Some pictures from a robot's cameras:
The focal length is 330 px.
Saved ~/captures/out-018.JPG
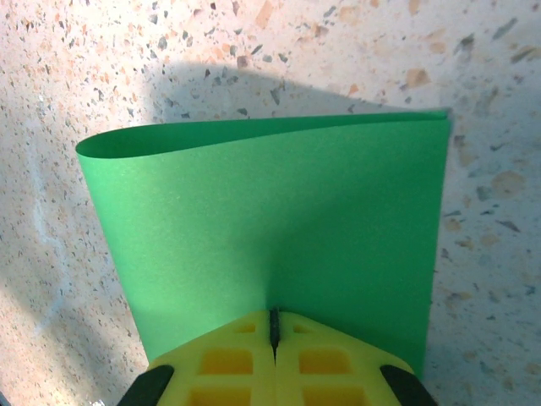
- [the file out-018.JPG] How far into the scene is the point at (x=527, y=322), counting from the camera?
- 6.0 cm
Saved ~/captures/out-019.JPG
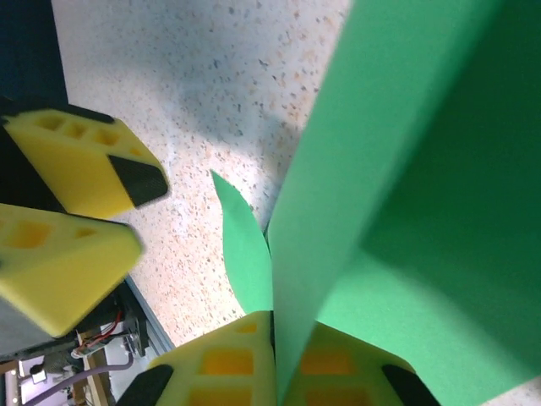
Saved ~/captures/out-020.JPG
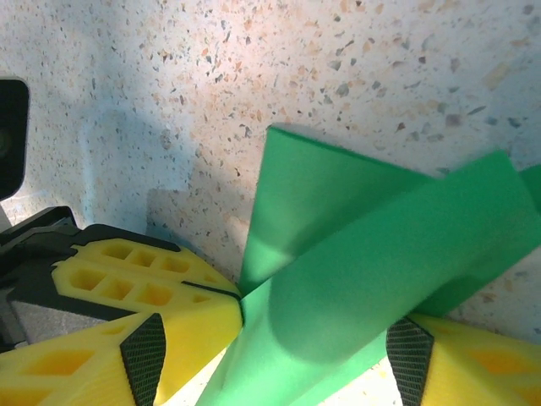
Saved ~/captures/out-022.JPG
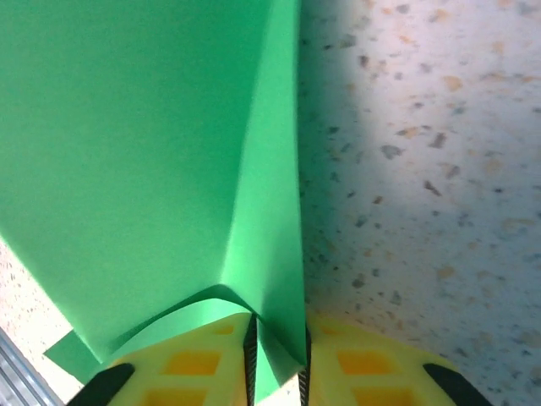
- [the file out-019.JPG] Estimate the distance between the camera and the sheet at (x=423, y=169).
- 8.5 cm
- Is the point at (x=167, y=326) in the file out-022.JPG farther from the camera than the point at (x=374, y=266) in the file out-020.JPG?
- Yes
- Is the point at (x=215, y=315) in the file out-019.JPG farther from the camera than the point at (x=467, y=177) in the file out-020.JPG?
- Yes
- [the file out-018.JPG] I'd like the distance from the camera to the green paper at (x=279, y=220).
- 7.9 cm
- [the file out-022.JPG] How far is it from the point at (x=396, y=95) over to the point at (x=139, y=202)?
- 6.8 cm
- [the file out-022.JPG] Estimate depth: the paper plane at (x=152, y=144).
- 8.0 cm
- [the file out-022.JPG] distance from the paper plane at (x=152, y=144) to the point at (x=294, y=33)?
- 4.2 cm
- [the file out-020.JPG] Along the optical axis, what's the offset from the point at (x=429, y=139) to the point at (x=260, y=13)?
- 2.2 cm
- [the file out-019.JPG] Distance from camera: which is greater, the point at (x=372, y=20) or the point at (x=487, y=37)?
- The point at (x=372, y=20)
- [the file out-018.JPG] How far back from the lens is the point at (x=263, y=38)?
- 7.5 cm
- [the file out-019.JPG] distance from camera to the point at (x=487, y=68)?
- 7.1 cm
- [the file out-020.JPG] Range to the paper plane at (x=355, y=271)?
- 8.0 cm
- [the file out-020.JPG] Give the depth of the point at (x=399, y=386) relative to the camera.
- 8.6 cm
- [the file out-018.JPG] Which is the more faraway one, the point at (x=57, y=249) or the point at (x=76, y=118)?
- The point at (x=57, y=249)
